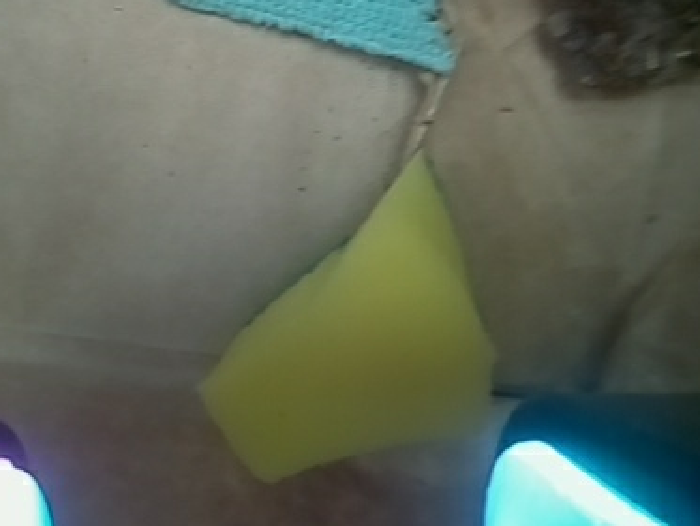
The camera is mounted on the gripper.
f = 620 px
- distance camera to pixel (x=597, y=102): 0.140 metres
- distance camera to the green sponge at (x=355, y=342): 0.111 metres
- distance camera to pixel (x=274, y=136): 0.133 metres
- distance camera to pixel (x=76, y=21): 0.117 metres
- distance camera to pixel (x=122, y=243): 0.131 metres
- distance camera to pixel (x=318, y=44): 0.129 metres
